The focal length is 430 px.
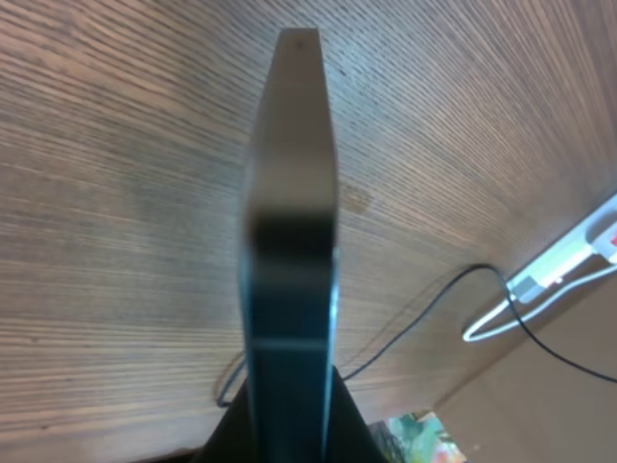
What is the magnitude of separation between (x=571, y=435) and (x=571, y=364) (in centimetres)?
12.9

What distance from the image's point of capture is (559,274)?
1.713ft

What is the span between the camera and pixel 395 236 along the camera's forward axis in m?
0.320

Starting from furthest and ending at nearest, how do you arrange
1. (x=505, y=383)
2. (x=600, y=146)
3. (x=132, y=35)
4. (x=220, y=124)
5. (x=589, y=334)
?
(x=505, y=383), (x=589, y=334), (x=600, y=146), (x=220, y=124), (x=132, y=35)

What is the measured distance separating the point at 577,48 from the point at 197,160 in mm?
234

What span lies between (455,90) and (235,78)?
12.8cm

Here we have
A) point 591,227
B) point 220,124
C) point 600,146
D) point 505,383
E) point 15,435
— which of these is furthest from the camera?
point 505,383

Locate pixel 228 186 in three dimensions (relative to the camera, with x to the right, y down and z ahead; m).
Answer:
(-0.039, -0.022, 0.209)

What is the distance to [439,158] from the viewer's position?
274 millimetres

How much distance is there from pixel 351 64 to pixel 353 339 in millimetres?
304

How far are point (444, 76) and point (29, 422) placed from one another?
13.01 inches

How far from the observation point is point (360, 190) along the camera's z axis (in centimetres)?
26.0

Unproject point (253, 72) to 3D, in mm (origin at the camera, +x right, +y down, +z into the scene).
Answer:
(-22, -63, 172)

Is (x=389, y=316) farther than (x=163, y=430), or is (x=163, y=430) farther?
(x=389, y=316)

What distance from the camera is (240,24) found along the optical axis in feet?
0.510

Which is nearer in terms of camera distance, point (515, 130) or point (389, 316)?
point (515, 130)

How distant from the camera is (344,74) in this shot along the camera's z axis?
0.193 metres

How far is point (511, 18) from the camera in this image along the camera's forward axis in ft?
0.707

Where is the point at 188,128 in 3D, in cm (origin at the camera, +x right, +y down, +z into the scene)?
(-4.9, -4.2, 17.6)

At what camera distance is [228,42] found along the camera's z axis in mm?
158

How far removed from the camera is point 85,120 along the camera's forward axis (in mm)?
154

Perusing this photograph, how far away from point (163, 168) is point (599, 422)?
929 millimetres

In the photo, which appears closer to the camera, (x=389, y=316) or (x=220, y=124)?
(x=220, y=124)
